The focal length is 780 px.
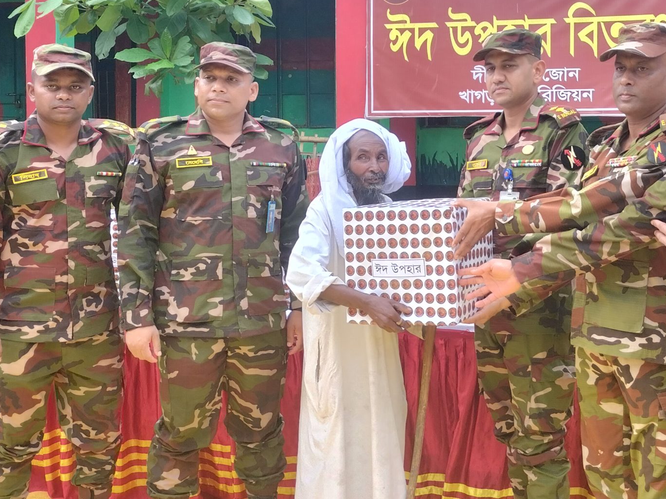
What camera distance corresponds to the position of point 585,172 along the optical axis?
111 inches

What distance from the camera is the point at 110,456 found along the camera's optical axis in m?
3.42

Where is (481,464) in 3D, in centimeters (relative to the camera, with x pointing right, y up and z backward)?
(64, -91, -339)

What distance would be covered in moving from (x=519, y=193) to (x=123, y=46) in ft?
26.3

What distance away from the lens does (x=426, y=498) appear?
3.51 metres

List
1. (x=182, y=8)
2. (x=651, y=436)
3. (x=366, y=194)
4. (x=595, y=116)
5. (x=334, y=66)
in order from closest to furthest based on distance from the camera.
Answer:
(x=651, y=436)
(x=366, y=194)
(x=182, y=8)
(x=595, y=116)
(x=334, y=66)

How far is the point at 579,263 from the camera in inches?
97.0

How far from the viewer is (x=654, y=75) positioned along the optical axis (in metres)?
2.53

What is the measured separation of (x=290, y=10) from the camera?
9.83 metres

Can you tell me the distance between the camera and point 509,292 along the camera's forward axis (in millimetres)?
2590

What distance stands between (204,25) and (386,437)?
104 inches

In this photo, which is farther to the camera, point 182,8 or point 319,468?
point 182,8

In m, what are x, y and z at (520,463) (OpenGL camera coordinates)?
(0.71, -0.80, -2.98)

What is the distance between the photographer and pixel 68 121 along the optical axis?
10.6 feet

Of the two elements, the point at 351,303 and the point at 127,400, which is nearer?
the point at 351,303

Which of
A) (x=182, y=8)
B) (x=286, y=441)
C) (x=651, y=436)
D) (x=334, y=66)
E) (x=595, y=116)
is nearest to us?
(x=651, y=436)

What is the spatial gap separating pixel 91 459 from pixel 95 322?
1.92 ft

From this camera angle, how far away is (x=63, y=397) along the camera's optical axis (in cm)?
337

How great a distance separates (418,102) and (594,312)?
5.20 m

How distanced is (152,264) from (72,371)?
0.59 m

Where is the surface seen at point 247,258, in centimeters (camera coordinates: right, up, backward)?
(-33, -3, -314)

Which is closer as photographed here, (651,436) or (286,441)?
(651,436)

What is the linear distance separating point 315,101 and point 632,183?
7703mm
